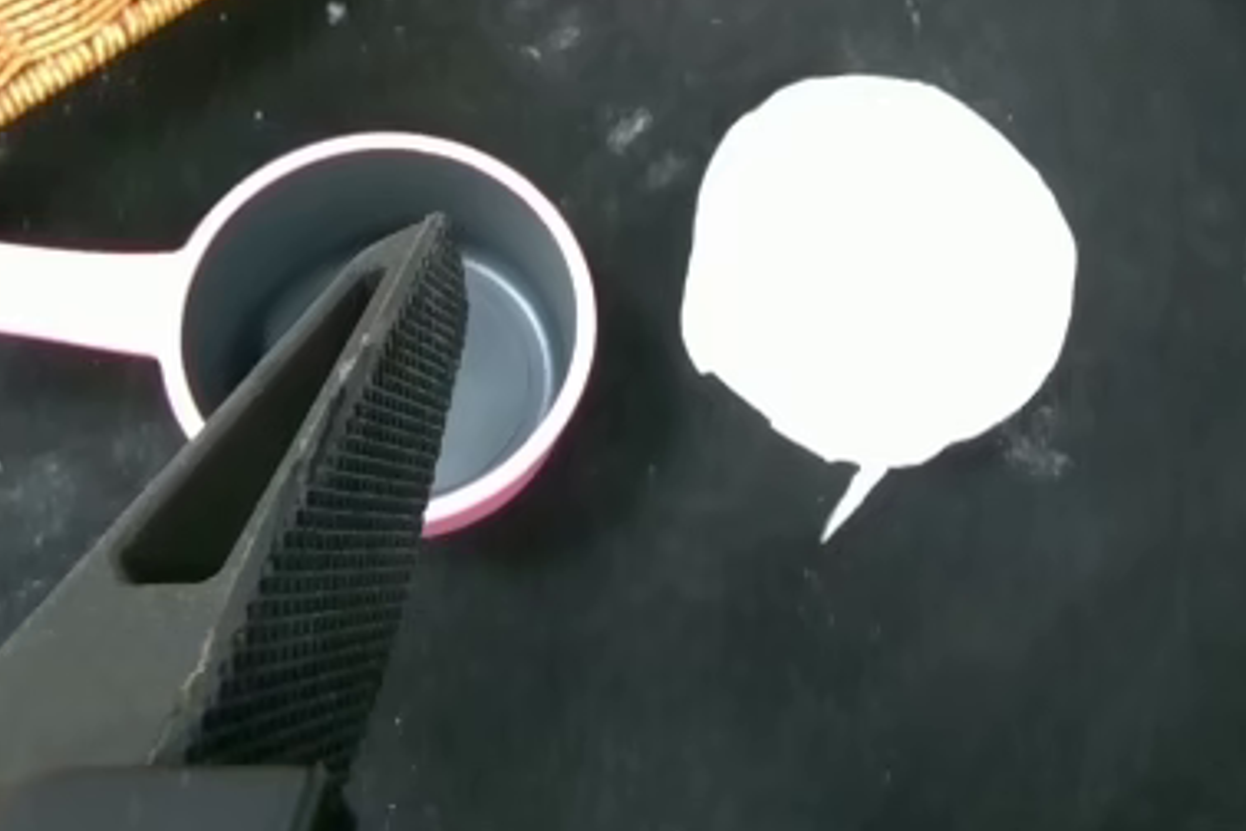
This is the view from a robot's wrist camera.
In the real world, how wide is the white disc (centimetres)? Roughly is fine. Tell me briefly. Somewhere near 10 centimeters.
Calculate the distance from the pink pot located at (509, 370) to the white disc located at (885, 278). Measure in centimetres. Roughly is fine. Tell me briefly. It comes to 10 centimeters.
